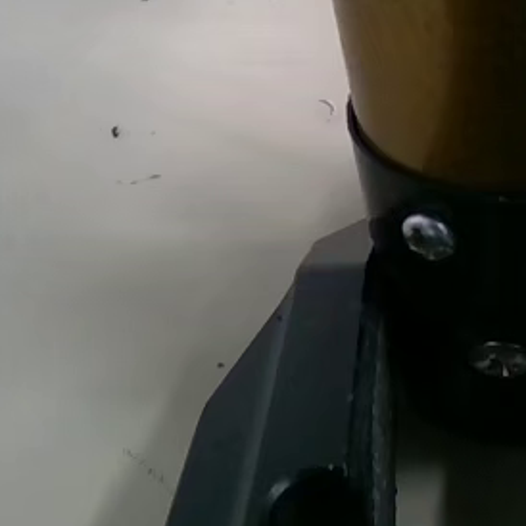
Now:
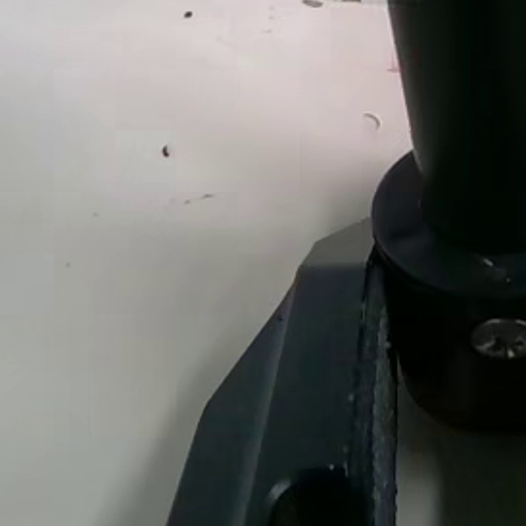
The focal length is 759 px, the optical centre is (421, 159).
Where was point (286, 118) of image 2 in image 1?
[241, 102]
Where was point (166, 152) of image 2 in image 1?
[115, 133]
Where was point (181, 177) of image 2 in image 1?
[131, 159]
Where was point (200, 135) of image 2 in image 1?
[153, 118]
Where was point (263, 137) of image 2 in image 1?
[217, 120]
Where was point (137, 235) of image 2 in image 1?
[83, 215]
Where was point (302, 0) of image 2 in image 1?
out of view
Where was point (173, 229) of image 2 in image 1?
[121, 210]
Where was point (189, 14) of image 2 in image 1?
out of view
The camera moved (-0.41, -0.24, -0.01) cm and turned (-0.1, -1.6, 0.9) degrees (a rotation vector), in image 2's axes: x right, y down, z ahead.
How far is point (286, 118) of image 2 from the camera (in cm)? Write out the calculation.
Match in image 1: (241, 102)
Lens distortion: small
Corrected for the turn = (241, 102) rotated by (0.1, 1.6, -0.9) degrees = (262, 104)
Shift in x = 262 - 286 = -24 px
Pixels from centre = 262 - 421 = -159 px
Depth = (focal length * move right - pixels from centre * move ahead) / shift = (759 * (-0.41) - (-159) * (-0.01)) / (-24) = (-311.19 - 1.59) / (-24) = -312.78 / (-24) = 13.0 cm
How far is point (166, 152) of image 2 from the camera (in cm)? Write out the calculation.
Match in image 1: (115, 133)
Lens distortion: small
Corrected for the turn = (115, 133) rotated by (0.1, 1.6, -0.9) degrees = (139, 137)
Shift in x = 139 - 166 = -27 px
Pixels from centre = 139 - 421 = -282 px
Depth = (focal length * move right - pixels from centre * move ahead) / shift = (759 * (-0.41) - (-282) * (-0.01)) / (-27) = (-311.19 - 2.82) / (-27) = -314.01 / (-27) = 11.6 cm
